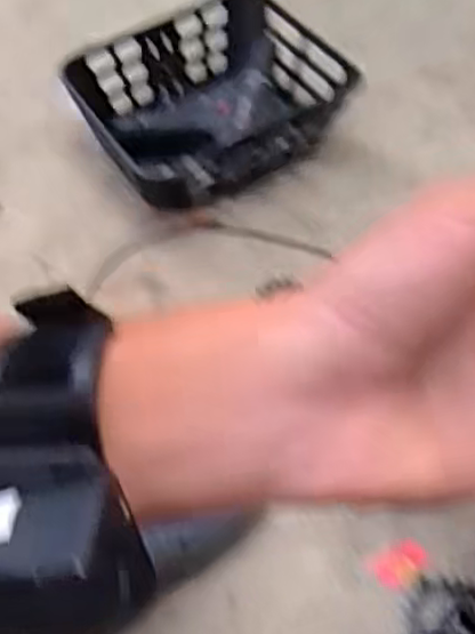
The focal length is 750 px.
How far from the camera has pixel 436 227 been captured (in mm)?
207

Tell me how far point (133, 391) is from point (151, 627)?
529mm

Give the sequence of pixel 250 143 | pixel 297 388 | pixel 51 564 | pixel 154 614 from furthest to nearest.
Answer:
pixel 250 143, pixel 154 614, pixel 297 388, pixel 51 564

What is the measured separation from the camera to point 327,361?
19.9 centimetres

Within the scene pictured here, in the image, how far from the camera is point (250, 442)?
7.95 inches

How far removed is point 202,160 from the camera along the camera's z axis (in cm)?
92.2

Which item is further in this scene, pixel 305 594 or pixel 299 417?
pixel 305 594

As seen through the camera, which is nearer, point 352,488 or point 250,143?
point 352,488

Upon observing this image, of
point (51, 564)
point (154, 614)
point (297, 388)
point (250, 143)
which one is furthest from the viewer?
point (250, 143)

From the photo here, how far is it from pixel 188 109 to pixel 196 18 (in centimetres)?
15.0

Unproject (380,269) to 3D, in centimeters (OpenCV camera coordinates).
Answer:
(3.7, -1.3, 20.1)

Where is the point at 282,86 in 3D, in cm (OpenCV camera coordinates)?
(5.9, -31.3, 101.8)

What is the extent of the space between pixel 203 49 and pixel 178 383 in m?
0.937

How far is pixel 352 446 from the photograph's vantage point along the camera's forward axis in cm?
20.3

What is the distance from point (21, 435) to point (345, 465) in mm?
87

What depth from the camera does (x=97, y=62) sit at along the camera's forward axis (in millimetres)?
974

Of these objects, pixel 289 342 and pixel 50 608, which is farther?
pixel 289 342

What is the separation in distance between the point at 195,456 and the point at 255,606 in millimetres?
533

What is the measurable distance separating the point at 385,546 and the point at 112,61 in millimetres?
678

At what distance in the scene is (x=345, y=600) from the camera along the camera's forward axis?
70.2 centimetres

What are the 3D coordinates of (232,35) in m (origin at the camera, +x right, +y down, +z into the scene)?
(-0.009, -0.400, 1.059)

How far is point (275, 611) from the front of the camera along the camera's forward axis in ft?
2.259

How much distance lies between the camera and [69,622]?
0.547 feet
